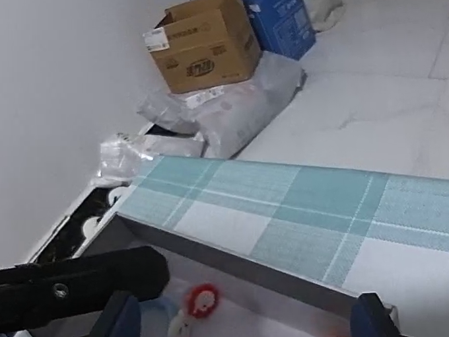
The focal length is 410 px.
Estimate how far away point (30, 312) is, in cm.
10.0
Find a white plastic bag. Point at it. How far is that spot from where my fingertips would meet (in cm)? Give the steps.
Where the fingertips would meet: at (250, 304), depth ≈ 12.9 cm
White plastic bag: at (234, 113), depth ≈ 105.4 cm
Forward = object depth - fingertip depth = 105.4 - 12.9 = 92.5 cm
Right of the fingertips ≈ -3.6 cm
Down from the fingertips ≈ -24.2 cm
Straight-line distance = sqrt(forward^2 + right^2 + down^2) = sqrt(92.5^2 + (-3.6)^2 + (-24.2)^2) = 95.7 cm
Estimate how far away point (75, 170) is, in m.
1.071
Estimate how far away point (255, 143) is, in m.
1.107
